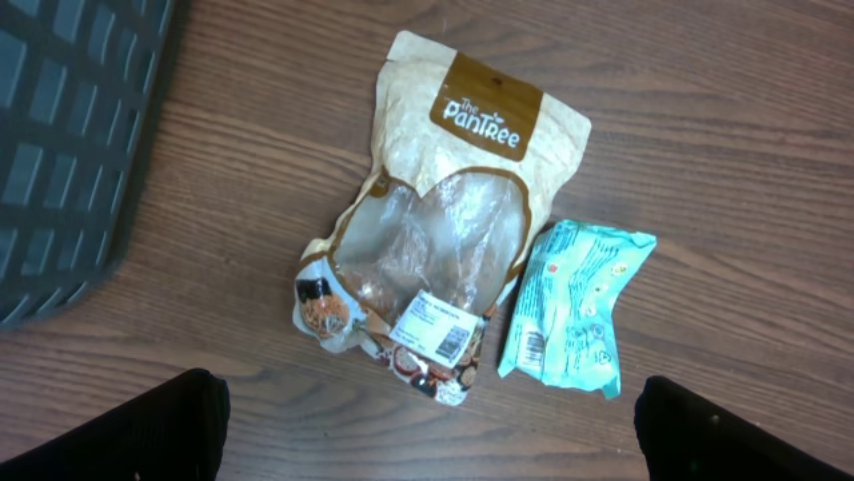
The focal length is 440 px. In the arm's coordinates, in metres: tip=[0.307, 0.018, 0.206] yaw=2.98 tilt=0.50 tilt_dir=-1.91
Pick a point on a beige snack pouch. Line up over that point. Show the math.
Beige snack pouch: at (407, 278)
Where the gripper would land: (399, 304)
Gap right in the image ≈ 0.005 m
Gap up in the image ≈ 0.016 m
Image right, in the arm's axes = (cos(yaw), sin(yaw)) = (cos(2.98), sin(2.98)) = (-0.987, 0.161)
Image up, in the arm's axes = (-sin(yaw), cos(yaw)) = (-0.161, -0.987)
Move = gap right × image right + gap up × image up = 0.005 × (-0.987, 0.161) + 0.016 × (-0.161, -0.987) = (-0.008, -0.015) m
Target = tip + move = (0.307, 0.018) + (-0.008, -0.015) = (0.299, 0.003) m
Distance to move = √((-0.008)² + (-0.015)²) = 0.017 m
Lined up to begin with (within 0.02 m)? 0.017 < 0.02, so yes
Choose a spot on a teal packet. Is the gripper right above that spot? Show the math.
Teal packet: at (589, 258)
Where the gripper would land: (399, 304)
Gap right in the image ≈ 0.125 m
Gap up in the image ≈ 0.030 m
Image right, in the arm's axes = (cos(yaw), sin(yaw)) = (cos(2.98), sin(2.98)) = (-0.987, 0.161)
Image up, in the arm's axes = (-sin(yaw), cos(yaw)) = (-0.161, -0.987)
Move = gap right × image right + gap up × image up = 0.125 × (-0.987, 0.161) + 0.030 × (-0.161, -0.987) = (-0.128, -0.009) m
Target = tip + move = (0.307, 0.018) + (-0.128, -0.009) = (0.179, 0.009) m
Distance to move = √((-0.128)² + (-0.009)²) = 0.128 m
Lined up (within 0.02 m)? 0.128 ≥ 0.02, so no
